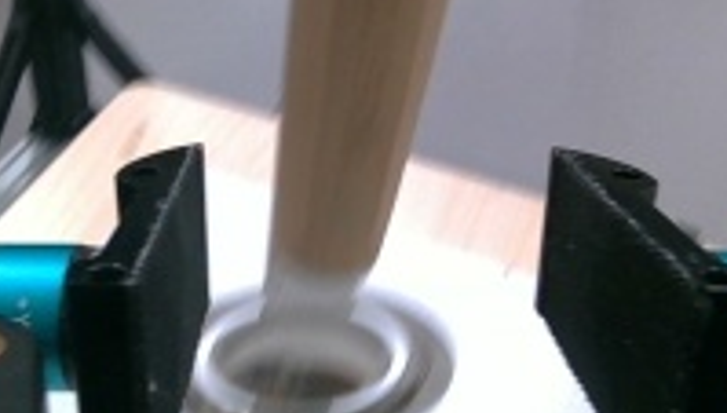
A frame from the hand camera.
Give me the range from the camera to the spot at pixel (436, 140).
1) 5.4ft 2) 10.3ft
1
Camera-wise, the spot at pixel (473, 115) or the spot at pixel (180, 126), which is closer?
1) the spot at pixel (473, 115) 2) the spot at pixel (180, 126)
2
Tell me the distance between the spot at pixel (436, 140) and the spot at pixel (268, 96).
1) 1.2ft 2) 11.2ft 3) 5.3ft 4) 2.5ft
1
